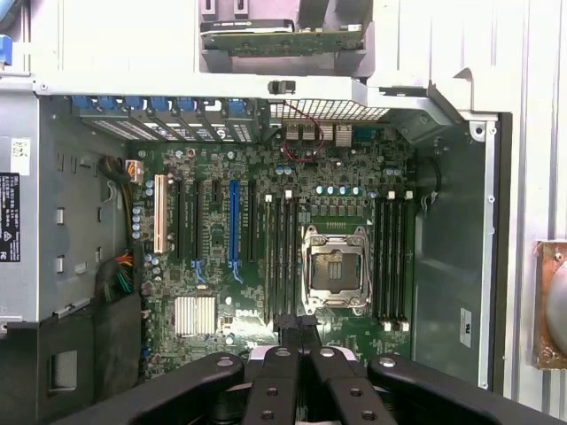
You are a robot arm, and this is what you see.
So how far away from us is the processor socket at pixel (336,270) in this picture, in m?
0.402

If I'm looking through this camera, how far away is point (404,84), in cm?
26.8

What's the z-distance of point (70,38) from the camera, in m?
0.399

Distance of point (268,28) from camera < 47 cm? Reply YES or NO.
YES

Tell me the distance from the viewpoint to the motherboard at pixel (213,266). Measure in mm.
401

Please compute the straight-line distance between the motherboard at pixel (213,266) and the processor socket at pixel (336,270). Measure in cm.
14.1

